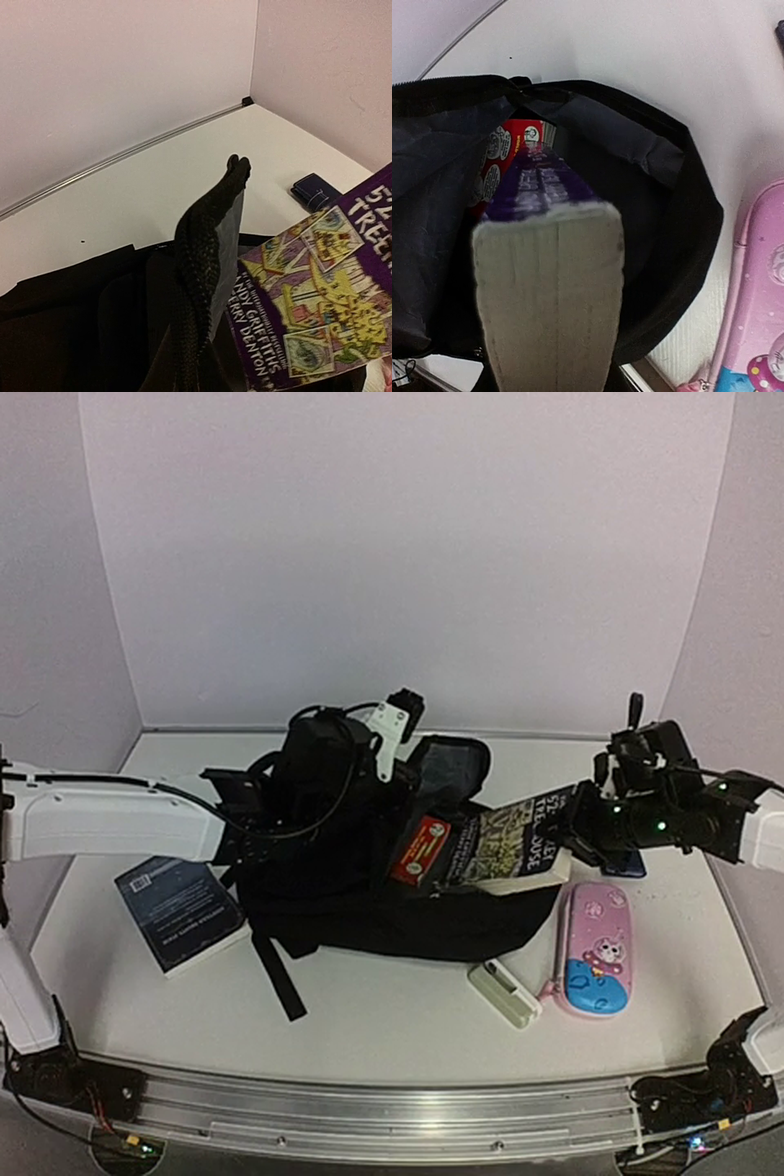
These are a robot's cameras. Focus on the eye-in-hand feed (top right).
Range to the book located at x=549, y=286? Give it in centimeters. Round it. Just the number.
5
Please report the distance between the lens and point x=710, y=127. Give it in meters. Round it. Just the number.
0.23
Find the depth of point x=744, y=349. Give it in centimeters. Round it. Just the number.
17
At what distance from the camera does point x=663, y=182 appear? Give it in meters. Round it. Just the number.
0.24
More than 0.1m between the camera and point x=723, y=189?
yes
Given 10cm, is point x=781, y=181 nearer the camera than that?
no
